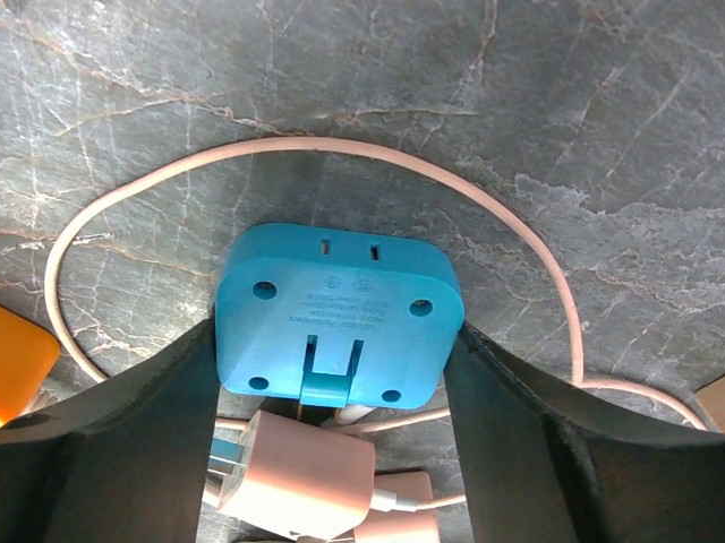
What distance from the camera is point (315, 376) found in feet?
0.47

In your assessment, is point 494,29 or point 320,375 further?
point 320,375

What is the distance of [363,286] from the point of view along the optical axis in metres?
0.12

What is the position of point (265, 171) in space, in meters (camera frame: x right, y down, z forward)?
(-0.024, -0.024, 0.119)

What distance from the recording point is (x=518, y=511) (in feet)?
0.30

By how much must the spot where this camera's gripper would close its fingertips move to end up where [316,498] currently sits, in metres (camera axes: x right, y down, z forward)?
(-0.006, 0.053, 0.002)

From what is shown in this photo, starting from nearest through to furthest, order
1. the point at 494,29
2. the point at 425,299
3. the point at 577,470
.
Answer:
1. the point at 577,470
2. the point at 494,29
3. the point at 425,299

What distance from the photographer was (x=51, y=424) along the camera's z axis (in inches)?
2.71

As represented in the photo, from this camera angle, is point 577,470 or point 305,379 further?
point 305,379

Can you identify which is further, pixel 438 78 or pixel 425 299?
pixel 425 299

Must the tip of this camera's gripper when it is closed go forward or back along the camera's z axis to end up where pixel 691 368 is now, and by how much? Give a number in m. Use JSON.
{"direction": "forward", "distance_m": 0.020}

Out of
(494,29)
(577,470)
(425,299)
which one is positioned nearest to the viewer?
(577,470)

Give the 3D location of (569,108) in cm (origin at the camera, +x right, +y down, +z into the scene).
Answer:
(4.7, -3.7, 11.3)

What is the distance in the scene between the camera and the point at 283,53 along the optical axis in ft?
0.34

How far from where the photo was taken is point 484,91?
10.9 centimetres

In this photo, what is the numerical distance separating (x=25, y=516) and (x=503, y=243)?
117mm

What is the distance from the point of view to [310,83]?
106 millimetres

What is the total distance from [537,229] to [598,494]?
0.08 m

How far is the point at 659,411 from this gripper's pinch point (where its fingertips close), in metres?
0.13

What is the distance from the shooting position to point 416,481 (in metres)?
0.19

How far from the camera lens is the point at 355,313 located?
127 mm

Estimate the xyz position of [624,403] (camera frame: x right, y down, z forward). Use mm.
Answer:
(94, 48, 180)

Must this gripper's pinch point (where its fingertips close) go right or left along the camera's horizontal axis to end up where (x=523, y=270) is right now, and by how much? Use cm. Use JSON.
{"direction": "right", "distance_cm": 5.4}

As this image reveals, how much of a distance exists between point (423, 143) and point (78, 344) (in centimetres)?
12.3

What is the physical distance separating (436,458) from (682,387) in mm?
92

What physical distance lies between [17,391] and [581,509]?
0.14m
